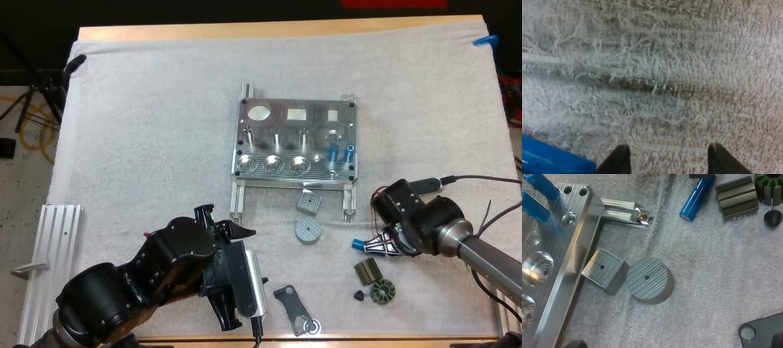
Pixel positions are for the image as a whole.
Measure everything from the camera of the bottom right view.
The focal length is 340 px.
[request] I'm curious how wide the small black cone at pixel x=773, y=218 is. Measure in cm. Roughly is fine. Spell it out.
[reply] Two centimetres.
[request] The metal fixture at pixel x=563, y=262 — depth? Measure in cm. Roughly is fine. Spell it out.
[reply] Thirty-eight centimetres.
